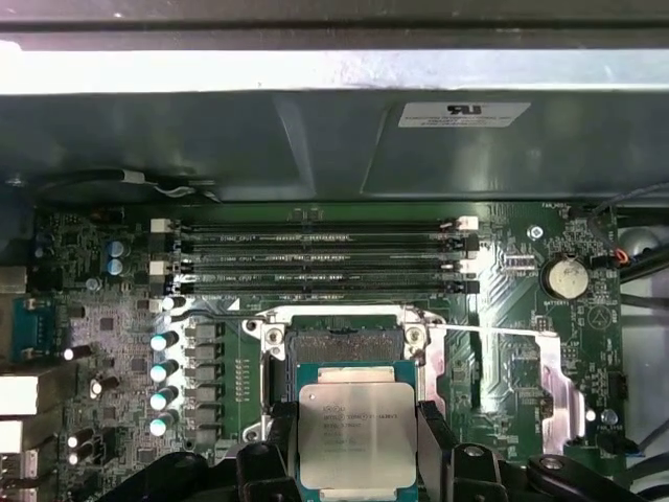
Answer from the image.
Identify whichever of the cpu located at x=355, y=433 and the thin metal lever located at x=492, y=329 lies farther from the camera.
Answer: The thin metal lever.
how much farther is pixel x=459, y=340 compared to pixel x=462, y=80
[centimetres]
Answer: 14.5 centimeters.
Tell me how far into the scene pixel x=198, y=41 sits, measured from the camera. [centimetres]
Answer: 6.6 centimeters.
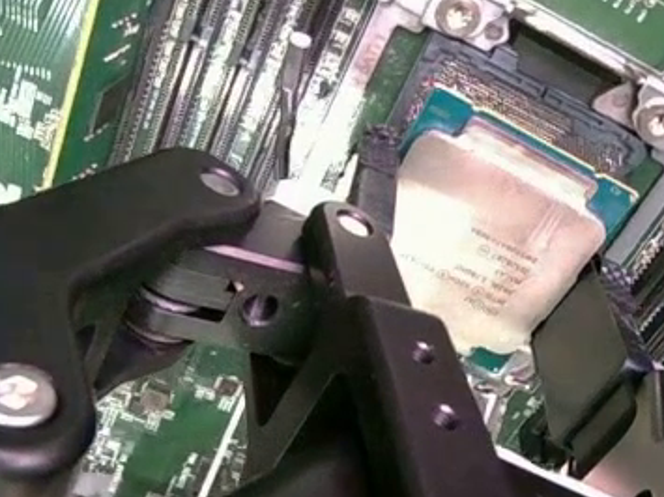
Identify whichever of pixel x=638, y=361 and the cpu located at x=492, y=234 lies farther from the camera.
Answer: The cpu located at x=492, y=234.
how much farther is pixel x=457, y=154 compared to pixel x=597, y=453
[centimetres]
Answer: 2.1 centimeters.
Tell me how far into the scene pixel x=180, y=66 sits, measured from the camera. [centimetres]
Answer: 15.8 centimeters.
